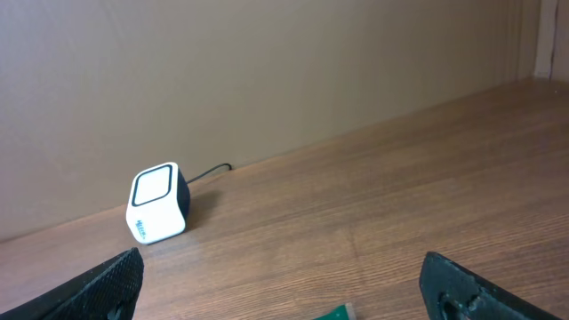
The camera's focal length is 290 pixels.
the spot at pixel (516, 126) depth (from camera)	0.44 meters
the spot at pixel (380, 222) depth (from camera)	0.36 meters
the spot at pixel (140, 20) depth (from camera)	0.51 meters
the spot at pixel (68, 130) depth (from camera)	0.59 meters
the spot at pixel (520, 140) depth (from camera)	0.41 meters
